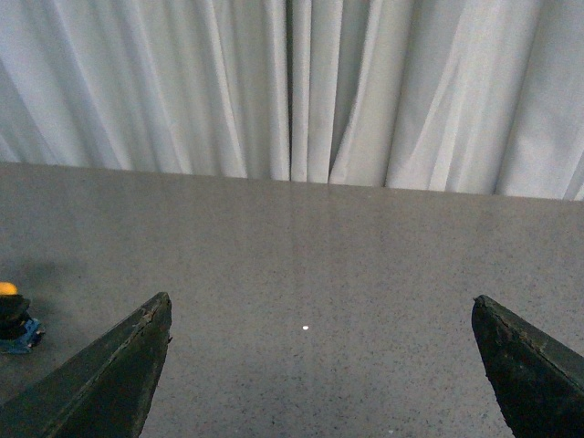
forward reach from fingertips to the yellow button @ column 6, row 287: 7.8 in
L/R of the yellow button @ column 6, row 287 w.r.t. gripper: Left
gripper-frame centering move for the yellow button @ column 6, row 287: Left by 11.4 in, down by 6.4 in
